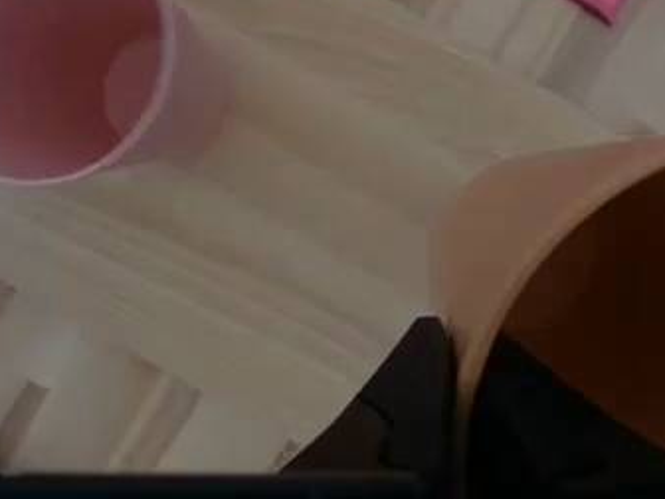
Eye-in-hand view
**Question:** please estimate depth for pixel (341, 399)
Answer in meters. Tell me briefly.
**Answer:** Looks like 0.296 m.

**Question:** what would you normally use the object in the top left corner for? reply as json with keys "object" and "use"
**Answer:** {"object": "pink cup", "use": "holding drinks"}

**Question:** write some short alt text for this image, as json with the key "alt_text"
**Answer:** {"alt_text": "dim view of a dark gripper at the rim of an orange-brown cup, with a pink cup nearby on a pale wood-look surface"}

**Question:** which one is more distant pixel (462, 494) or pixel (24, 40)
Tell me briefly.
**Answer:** I'd go with pixel (24, 40).

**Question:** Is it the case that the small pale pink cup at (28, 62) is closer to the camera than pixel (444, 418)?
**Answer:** no

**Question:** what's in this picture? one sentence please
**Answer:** a close-up of a pink cup and an orange-brown cup over a pale wood-look surface, with a dark gripper holding the rim of the orange-brown one.

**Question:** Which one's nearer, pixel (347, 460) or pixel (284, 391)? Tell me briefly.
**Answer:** Pixel (347, 460) is closest.

